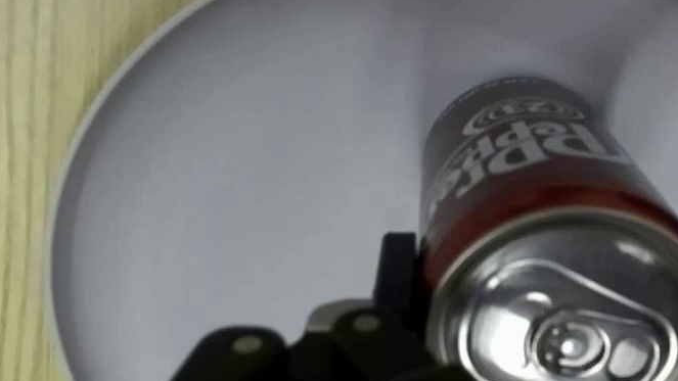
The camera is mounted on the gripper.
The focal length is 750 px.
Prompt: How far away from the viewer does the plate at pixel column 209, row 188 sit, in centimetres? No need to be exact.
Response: The plate at pixel column 209, row 188 sits about 25 cm away.

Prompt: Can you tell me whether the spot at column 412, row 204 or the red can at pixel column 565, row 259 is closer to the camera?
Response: The red can at pixel column 565, row 259, I think.

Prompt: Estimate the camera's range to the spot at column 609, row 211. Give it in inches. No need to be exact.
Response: 5 in.

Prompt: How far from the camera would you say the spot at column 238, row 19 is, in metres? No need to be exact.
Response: Around 0.21 m.

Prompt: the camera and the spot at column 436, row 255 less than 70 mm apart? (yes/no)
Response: No

